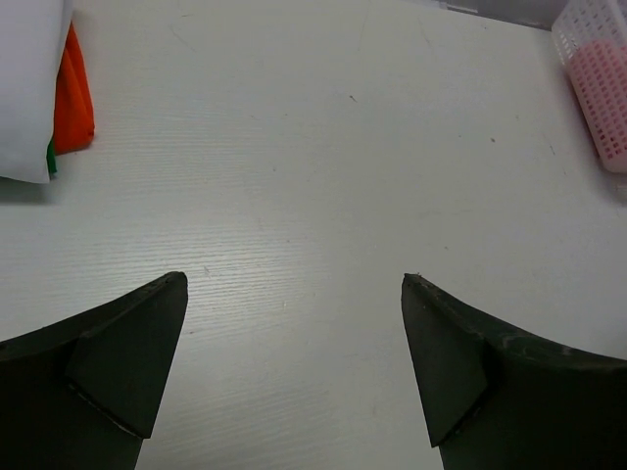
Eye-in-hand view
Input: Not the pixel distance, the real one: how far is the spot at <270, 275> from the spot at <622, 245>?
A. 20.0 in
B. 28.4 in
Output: A
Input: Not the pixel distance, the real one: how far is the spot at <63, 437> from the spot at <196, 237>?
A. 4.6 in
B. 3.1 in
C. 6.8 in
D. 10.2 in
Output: D
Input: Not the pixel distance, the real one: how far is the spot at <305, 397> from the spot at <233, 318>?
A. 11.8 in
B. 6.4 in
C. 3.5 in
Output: C
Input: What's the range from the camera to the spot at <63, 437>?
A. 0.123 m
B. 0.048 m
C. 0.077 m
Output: C
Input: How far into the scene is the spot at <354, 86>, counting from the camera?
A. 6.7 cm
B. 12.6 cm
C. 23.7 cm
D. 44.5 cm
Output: D
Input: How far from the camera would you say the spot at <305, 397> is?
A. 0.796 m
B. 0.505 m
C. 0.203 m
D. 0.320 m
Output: D
